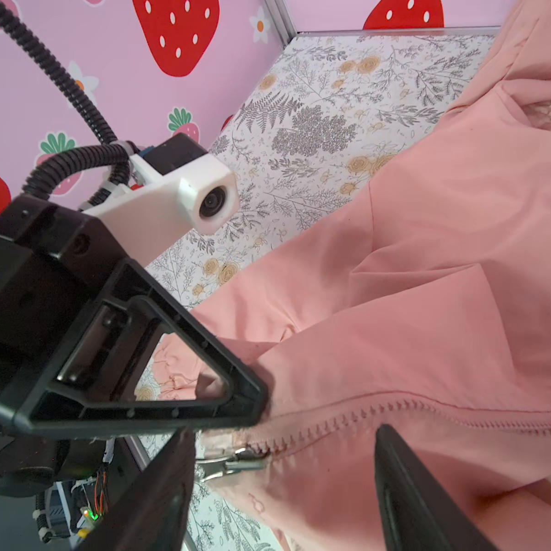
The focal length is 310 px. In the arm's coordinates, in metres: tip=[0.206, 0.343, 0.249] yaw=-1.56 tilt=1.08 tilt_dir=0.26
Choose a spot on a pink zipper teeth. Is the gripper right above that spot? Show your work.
Pink zipper teeth: at (269, 446)
Going straight down, the gripper lands at: (314, 451)
Gap right in the picture ≈ -0.015 m
Gap up in the picture ≈ 0.001 m
Picture right, in the arm's axes = (cos(yaw), sin(yaw)) = (cos(-1.56), sin(-1.56)) = (0.011, -1.000)
Picture up, in the arm's axes = (-sin(yaw), cos(yaw)) = (1.000, 0.011)
Move = gap right · picture right + gap up · picture up = -0.015 · (0.011, -1.000) + 0.001 · (1.000, 0.011) = (0.001, 0.015) m
Target = tip + move = (0.206, 0.343) + (0.001, 0.015) = (0.207, 0.358) m
Length of the move = √(0.001² + 0.015²) = 0.015 m
Lined up (within 0.02 m)? 0.015 < 0.02, so yes
